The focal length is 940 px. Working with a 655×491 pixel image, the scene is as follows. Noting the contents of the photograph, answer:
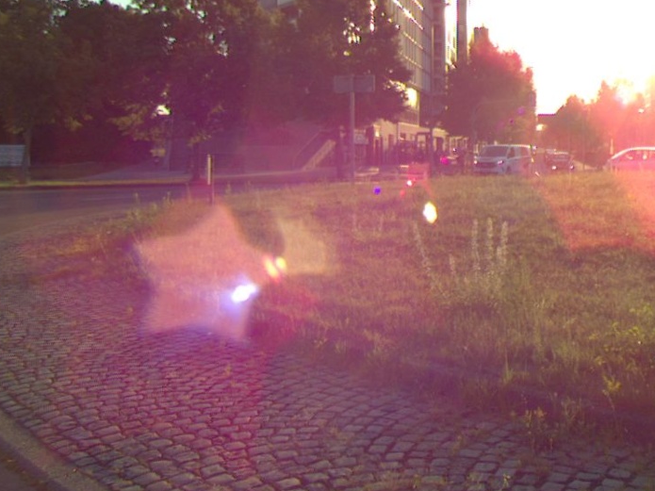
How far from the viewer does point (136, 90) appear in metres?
48.0

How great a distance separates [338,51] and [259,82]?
765 centimetres

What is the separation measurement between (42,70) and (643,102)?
168 ft

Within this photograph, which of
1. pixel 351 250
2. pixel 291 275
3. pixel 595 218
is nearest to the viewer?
pixel 291 275

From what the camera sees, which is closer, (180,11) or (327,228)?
(327,228)

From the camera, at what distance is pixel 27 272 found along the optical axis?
11.2 meters

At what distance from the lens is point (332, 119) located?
2076 inches

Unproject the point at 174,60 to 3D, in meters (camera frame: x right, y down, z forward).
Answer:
(-7.41, -8.88, 47.24)

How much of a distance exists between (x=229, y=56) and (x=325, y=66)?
223 inches

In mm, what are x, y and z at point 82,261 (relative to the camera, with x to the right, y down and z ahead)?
(-2814, 147, 11709)

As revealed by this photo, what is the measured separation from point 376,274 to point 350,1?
160 feet

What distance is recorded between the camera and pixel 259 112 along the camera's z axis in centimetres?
4914

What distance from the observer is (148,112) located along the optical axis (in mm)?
48378

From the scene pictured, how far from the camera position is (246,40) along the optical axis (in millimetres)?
46423

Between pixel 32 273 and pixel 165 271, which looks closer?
pixel 165 271

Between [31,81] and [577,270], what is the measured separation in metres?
39.6

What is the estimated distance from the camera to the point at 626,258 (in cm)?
911

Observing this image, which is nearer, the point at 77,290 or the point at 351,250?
the point at 77,290

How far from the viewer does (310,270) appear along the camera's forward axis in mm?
9107

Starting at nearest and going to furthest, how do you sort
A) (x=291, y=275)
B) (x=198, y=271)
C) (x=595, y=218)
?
(x=291, y=275), (x=198, y=271), (x=595, y=218)

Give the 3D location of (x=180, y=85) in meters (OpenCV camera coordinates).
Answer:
(-6.94, -7.55, 46.26)

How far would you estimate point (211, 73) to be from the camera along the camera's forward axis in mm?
47679

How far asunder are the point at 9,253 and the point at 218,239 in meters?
3.01
